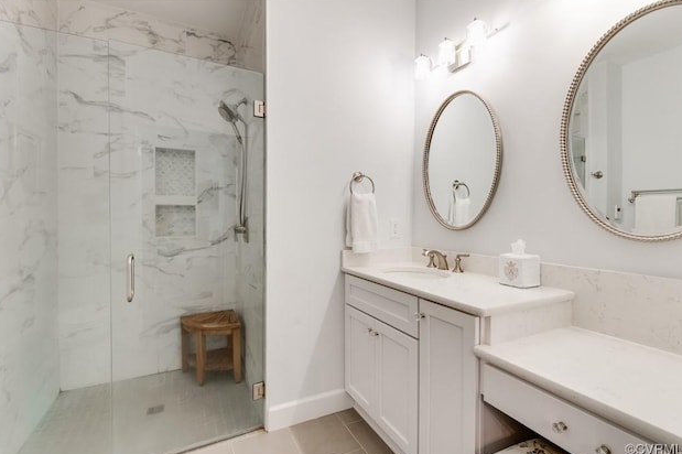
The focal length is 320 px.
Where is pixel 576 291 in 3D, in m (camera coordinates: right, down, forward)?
(0.96, 0.26, 1.29)

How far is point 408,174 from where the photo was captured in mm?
2200

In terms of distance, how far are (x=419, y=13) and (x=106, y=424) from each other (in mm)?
3087

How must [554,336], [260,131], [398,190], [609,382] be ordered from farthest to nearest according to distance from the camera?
1. [398,190]
2. [260,131]
3. [554,336]
4. [609,382]

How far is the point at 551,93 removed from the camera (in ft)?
4.60

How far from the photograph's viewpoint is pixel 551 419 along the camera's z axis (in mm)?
866

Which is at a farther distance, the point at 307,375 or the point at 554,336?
the point at 307,375

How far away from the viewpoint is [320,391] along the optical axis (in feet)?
6.33

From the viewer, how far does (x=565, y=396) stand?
0.81m

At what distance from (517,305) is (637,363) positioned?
13.7 inches

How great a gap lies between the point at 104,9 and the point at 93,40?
116cm

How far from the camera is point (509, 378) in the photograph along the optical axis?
3.19 ft

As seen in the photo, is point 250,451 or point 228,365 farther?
point 228,365

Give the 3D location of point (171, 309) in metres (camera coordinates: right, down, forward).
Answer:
(-0.99, 0.48, 1.86)

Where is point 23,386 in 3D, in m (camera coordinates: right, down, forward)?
(-1.56, 0.78, 1.57)

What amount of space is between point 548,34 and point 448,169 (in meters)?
0.77

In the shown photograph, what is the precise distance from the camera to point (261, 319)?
1839 mm

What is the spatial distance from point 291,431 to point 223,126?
5.86 feet

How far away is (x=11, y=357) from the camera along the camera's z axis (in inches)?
58.8

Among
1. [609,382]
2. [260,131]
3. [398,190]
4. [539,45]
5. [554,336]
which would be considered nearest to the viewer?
[609,382]

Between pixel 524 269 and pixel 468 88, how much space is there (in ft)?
3.46

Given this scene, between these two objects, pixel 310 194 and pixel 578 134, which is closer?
pixel 578 134

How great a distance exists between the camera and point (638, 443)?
69 cm
